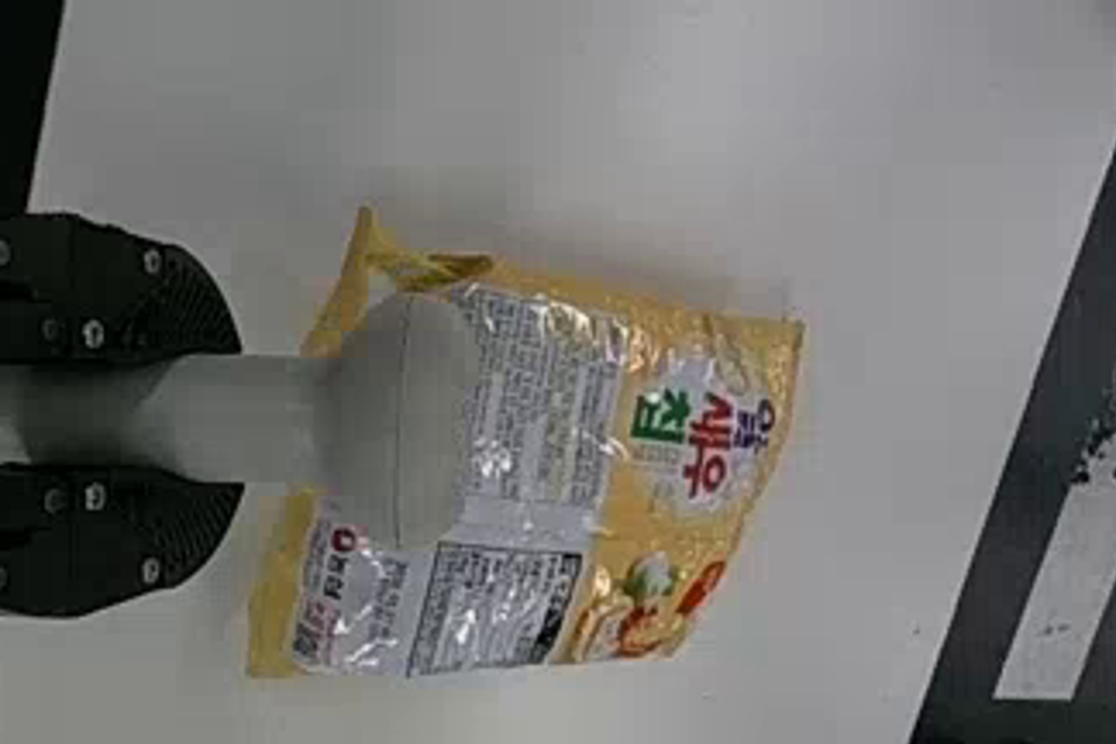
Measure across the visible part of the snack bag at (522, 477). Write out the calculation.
Real span ≈ 15.8 cm
Edges: (473, 666), (574, 280)
Span in pixels = √((574 - 473)² + (666 - 280)²) = 399 px
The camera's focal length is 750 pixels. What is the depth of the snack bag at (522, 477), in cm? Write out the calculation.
Depth = focal length · real span / span in pixels = 750 · 15.8 / 399 = 29.7 cm
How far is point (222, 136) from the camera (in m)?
0.275
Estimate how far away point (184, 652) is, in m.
0.308
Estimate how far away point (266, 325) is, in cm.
29.6
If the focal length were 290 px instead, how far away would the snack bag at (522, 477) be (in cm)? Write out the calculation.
Depth = focal length · real span / span in pixels = 290 · 15.8 / 399 = 11.5 cm
